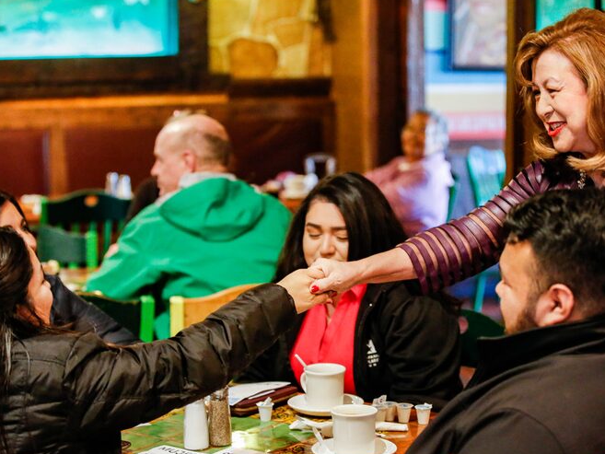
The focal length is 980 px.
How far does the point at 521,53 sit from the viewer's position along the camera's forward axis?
91.4 inches

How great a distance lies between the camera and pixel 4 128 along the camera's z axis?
7.33 meters

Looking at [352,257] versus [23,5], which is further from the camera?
[23,5]

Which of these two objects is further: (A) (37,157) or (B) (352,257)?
(A) (37,157)

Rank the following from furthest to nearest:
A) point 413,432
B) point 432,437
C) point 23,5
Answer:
point 23,5 → point 413,432 → point 432,437

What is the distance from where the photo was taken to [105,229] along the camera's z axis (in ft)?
20.3

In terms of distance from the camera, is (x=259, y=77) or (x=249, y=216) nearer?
(x=249, y=216)

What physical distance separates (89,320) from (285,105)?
17.4 feet

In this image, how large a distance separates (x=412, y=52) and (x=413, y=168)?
3.51 ft

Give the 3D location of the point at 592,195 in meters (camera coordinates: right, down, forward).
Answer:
(0.48, -0.05, 1.60)

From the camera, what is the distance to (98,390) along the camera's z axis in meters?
1.76

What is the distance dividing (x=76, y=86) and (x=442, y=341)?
5437 mm

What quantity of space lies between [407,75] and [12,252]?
227 inches

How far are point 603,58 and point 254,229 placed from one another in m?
2.09

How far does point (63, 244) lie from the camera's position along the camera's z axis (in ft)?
16.8

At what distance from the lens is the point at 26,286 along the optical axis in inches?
71.5

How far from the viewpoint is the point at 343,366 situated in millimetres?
2495

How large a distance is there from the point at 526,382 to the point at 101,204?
485cm

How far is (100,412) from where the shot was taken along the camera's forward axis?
5.79 ft

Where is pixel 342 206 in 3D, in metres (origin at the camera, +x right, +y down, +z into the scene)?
(0.12, -0.06, 2.97)

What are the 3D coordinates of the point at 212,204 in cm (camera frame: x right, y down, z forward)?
(-36, -9, 394)

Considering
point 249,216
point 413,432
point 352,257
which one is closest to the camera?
point 413,432

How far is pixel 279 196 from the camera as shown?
6.97 m
